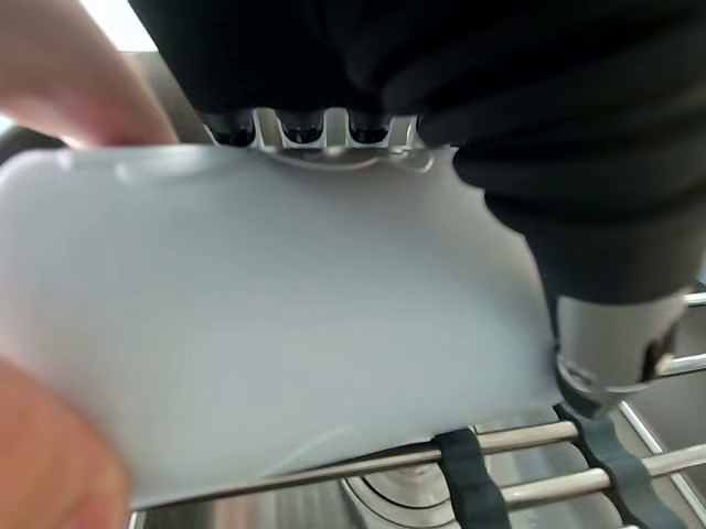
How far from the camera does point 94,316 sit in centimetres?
8.6

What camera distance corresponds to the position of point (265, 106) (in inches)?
3.02

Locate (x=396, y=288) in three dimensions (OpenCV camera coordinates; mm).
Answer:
(11, 1, 95)

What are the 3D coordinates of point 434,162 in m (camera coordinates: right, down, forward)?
(0.023, -0.038, 0.105)

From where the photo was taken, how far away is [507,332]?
0.095 meters

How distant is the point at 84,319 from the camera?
0.282 feet

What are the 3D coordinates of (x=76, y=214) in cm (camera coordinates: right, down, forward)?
(-7.3, -1.9, 9.0)

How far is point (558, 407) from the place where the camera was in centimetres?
11.2

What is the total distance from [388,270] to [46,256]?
8.8 centimetres

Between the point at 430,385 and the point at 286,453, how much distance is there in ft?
0.137

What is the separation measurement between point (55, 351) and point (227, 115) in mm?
71

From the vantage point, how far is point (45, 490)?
66 millimetres

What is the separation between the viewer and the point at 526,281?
0.325ft

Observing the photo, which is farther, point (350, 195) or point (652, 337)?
point (350, 195)

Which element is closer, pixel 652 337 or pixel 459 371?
pixel 652 337

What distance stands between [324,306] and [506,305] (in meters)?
0.051

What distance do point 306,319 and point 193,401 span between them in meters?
0.034

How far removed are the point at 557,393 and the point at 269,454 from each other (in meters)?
0.081

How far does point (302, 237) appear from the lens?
0.310 ft

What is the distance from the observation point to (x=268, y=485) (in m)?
0.095
